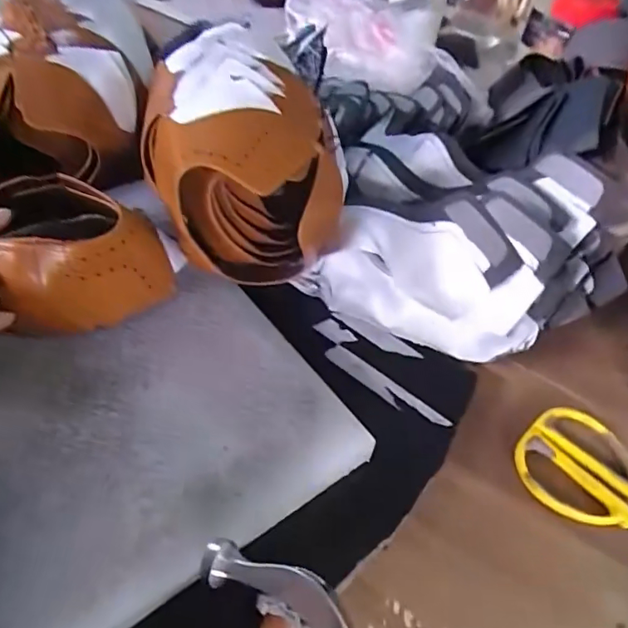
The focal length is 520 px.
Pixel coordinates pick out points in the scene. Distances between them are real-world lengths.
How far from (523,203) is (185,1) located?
2.811ft

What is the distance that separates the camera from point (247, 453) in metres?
0.374

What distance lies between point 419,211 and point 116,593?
40.2 cm

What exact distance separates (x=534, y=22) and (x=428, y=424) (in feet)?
2.024

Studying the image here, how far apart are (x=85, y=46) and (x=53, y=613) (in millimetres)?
524

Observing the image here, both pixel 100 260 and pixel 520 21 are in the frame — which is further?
pixel 520 21

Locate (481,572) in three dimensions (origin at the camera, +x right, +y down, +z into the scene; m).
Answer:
(0.119, 0.183, 0.371)

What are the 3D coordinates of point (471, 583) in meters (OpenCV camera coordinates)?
(0.110, 0.189, 0.367)

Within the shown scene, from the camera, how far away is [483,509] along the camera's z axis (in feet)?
1.304

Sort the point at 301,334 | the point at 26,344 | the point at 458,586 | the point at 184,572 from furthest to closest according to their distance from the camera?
the point at 301,334
the point at 26,344
the point at 458,586
the point at 184,572

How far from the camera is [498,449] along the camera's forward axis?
1.411ft

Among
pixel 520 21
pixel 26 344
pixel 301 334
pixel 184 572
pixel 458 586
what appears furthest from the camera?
pixel 520 21

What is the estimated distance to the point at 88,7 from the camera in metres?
0.600

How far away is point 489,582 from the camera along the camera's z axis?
368mm

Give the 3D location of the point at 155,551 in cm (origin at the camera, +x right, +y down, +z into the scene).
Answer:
(-9.8, 14.7, 32.5)

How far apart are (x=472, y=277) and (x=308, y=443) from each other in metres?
0.229

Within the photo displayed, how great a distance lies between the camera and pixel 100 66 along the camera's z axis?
55.5 cm

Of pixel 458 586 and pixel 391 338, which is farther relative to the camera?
pixel 391 338

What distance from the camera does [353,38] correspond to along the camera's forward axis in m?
0.797

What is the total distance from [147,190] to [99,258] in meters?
0.175

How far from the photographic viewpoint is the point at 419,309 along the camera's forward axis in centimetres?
48.3

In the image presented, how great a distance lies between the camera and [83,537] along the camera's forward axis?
0.328m
